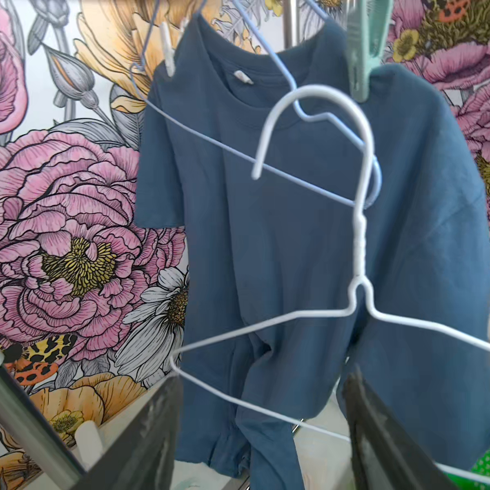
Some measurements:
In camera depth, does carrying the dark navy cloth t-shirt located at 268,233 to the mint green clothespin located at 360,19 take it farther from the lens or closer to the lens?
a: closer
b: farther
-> a
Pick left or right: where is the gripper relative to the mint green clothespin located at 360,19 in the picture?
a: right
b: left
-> b
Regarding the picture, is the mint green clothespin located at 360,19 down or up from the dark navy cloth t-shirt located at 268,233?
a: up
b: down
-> a
